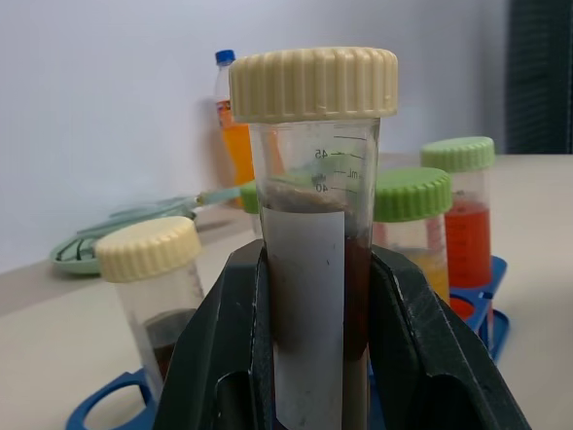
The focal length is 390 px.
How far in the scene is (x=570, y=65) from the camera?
38.87 inches

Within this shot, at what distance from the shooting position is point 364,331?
0.09 m

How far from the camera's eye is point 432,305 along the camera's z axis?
0.07 m

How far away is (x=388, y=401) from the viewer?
72 millimetres

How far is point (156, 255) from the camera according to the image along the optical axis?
0.418ft

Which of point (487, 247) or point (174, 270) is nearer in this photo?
point (174, 270)

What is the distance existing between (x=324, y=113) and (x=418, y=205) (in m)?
0.08

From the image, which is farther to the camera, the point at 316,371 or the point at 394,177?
the point at 394,177

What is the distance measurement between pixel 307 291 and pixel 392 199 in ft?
0.22

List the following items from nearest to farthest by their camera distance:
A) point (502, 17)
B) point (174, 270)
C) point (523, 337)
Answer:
point (174, 270), point (523, 337), point (502, 17)

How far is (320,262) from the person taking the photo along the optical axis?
0.08 m

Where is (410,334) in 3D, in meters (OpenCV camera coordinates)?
(0.020, 0.020, 0.063)

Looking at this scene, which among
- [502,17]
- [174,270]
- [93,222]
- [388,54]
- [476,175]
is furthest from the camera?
[502,17]

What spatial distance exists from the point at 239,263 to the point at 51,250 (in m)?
0.55

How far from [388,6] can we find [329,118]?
91.1cm

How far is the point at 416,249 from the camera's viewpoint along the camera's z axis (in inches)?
5.52

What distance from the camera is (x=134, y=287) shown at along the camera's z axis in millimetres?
129

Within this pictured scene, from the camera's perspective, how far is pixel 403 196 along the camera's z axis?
0.13m

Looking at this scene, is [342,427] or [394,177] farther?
[394,177]

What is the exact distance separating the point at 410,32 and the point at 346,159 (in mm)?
939

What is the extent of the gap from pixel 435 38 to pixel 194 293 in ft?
3.23

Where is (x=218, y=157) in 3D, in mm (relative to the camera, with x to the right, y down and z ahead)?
(-123, -104, 692)

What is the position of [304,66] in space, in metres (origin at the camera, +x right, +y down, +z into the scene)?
(0.003, -0.025, 0.065)
